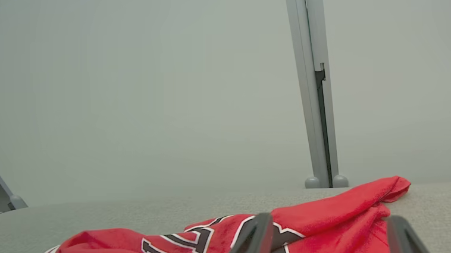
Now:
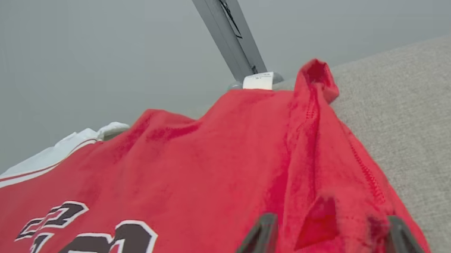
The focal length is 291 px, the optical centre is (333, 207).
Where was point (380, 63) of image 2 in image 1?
[435, 190]
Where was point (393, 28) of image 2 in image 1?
[439, 166]
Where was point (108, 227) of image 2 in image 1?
hidden
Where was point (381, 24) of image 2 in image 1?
[431, 162]
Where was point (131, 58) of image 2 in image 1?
[247, 144]
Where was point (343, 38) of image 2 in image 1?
[401, 165]
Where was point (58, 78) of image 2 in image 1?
[190, 144]
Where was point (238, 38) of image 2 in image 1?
[326, 149]
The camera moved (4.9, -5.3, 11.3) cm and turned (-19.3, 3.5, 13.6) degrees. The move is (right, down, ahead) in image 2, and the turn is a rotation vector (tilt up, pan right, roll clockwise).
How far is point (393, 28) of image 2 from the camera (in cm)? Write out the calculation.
Match in image 1: (439, 166)
Lens distortion: small
Without the rotation = (439, 166) rotated by (19.3, -3.5, -13.6) degrees = (405, 34)
Shift in x = 405 - 393 = 12 px
Pixels from centre = 405 - 333 = 72 px
Depth = (focal length * move right - pixels from centre * move ahead) / shift = (291 * 4.9 - 72 * 11.3) / 12 = (1425.9 - 813.6) / 12 = 612.3 / 12 = 51.0 cm
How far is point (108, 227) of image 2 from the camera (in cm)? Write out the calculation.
Match in image 1: hidden, so can't triangulate
Estimated depth ~ 18.5 cm
